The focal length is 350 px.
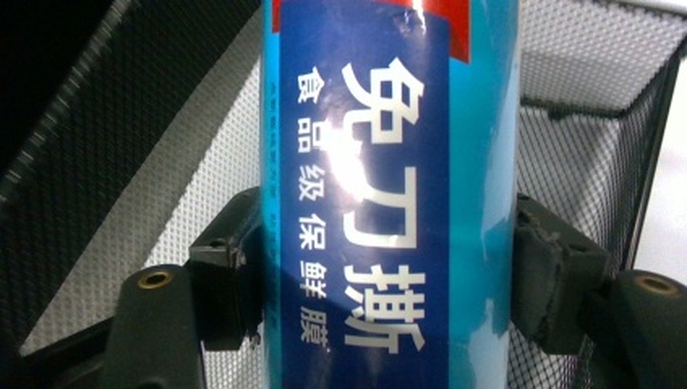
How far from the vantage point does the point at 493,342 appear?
0.069 metres

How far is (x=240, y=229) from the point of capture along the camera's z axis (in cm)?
7.3

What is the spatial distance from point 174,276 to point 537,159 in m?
0.200

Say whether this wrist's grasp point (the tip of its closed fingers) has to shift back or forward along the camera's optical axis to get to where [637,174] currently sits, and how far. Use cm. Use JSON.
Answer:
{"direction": "forward", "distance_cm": 2.2}

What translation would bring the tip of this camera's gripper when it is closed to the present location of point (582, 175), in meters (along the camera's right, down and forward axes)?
(0.121, -0.016, 0.077)

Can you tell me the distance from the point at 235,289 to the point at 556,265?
2.41 inches

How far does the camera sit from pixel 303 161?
0.061 meters

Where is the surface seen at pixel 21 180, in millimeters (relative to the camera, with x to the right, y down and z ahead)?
(-101, -4, 110)

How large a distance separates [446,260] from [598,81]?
17.1 centimetres

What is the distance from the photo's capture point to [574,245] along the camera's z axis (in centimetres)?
6.7

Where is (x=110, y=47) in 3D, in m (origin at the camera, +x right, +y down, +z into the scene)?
(-0.082, -0.052, 0.124)

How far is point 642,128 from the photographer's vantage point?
0.148 metres

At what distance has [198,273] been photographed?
6.7cm

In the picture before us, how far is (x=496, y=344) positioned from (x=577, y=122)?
0.179 m

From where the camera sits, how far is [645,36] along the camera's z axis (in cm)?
14.4

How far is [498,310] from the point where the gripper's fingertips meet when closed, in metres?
0.051

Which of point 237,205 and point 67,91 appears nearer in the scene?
point 237,205

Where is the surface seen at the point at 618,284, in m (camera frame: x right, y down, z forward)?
(0.049, 0.016, 0.062)

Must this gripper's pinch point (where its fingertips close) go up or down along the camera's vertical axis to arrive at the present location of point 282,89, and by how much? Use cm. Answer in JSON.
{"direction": "up", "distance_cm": 2.5}

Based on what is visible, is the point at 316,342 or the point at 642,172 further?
the point at 642,172

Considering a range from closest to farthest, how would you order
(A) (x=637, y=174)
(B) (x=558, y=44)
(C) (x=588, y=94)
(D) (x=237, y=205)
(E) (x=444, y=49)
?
(E) (x=444, y=49)
(D) (x=237, y=205)
(A) (x=637, y=174)
(B) (x=558, y=44)
(C) (x=588, y=94)

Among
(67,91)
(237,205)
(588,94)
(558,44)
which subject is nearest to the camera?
(237,205)

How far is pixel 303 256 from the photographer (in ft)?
0.205

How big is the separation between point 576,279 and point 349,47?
0.059m

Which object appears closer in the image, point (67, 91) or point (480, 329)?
point (480, 329)

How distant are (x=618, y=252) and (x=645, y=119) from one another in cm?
6.2

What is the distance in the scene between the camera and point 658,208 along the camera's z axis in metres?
0.174
